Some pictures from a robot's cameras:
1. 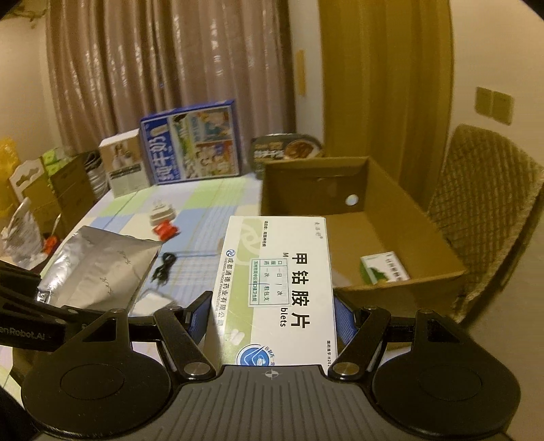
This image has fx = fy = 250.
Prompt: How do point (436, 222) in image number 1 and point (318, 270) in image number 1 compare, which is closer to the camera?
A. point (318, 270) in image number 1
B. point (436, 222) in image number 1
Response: A.

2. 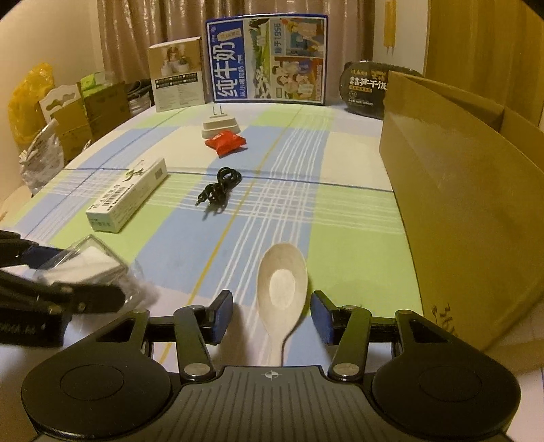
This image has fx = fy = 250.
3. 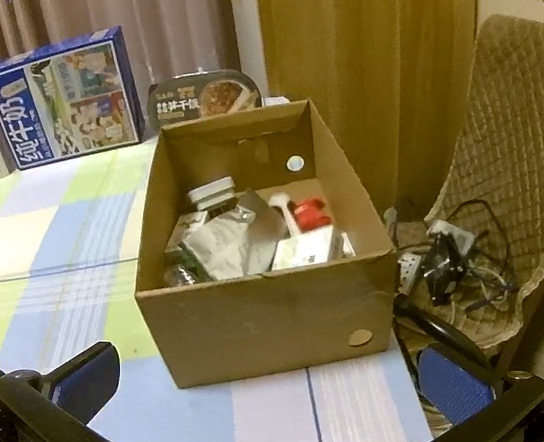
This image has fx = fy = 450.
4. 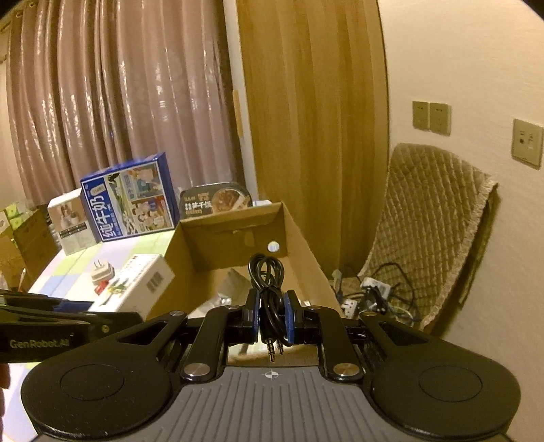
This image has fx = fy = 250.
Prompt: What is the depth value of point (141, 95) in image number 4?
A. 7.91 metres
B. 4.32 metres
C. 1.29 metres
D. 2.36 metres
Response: C.

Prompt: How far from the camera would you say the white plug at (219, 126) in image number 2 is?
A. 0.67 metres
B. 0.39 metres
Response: B.

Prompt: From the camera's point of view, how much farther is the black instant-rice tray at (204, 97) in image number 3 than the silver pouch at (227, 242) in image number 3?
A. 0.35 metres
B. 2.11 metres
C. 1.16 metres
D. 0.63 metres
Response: A.

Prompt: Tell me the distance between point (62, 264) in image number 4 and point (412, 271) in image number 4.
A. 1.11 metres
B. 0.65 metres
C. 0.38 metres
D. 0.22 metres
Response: A.

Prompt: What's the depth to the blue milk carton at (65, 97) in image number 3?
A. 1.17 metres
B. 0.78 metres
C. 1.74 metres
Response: B.

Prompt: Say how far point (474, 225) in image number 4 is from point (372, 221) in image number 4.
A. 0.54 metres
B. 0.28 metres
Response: A.

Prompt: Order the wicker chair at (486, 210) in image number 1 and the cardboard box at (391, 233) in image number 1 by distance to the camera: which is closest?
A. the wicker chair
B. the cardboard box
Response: B.

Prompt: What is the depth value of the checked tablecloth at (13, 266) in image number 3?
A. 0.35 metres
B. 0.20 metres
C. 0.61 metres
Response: C.

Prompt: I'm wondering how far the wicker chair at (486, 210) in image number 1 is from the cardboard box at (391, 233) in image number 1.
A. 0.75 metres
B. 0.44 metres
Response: B.

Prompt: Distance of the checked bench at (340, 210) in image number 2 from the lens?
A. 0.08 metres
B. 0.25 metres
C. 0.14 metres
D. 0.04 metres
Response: B.

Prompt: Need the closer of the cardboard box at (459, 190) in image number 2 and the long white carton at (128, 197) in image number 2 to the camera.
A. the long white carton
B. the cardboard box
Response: B.

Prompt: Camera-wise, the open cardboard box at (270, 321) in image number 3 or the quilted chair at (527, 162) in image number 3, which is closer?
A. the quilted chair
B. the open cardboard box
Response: B.

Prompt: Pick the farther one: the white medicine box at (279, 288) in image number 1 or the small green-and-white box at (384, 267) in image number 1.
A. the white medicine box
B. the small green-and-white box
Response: B.

